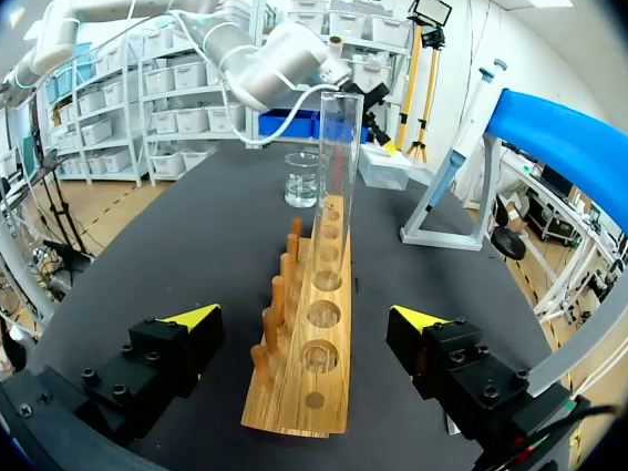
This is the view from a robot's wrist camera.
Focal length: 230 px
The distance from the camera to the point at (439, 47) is 1183 mm.
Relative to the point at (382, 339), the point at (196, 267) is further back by 58 mm.
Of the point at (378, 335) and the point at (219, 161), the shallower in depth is the point at (378, 335).
